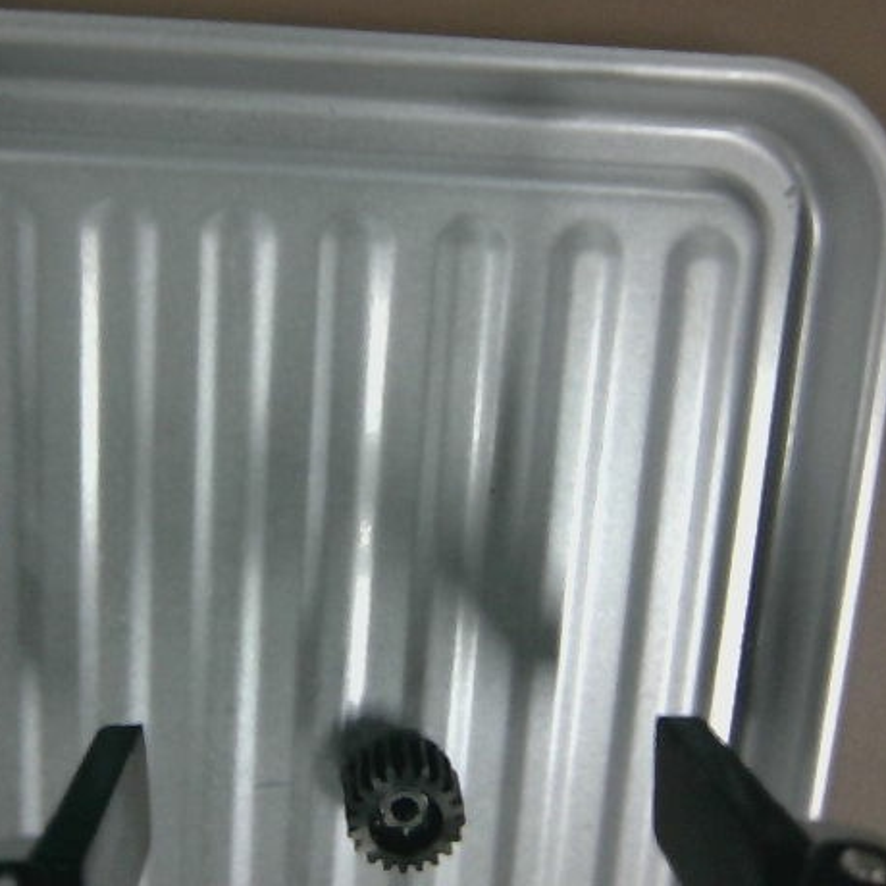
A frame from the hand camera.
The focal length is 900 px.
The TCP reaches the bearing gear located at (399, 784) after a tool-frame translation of 0.0 in right, 0.2 in down and 0.1 in back.
